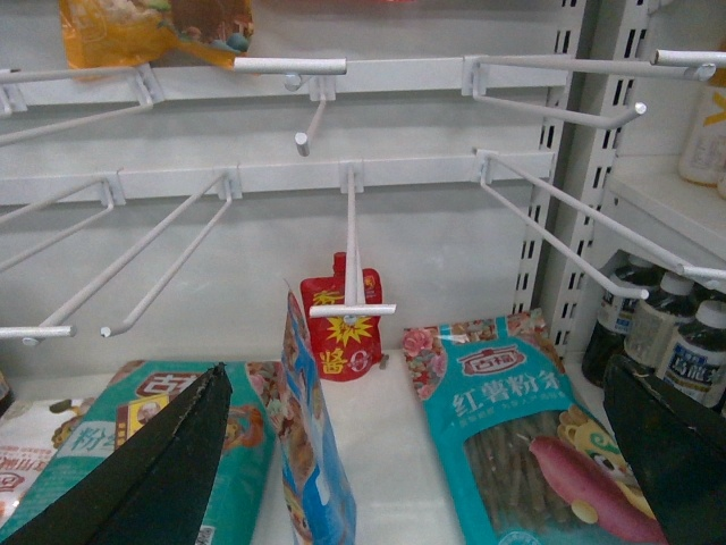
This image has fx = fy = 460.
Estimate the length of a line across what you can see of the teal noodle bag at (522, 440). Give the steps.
Actual size ≈ 16.4 cm
Opposite edges: (443, 467), (592, 417)
Size in pixels = √((592 - 443)² + (467 - 417)²) = 157 px
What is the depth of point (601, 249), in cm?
58.5
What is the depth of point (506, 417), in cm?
47.5
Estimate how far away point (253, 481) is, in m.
0.427
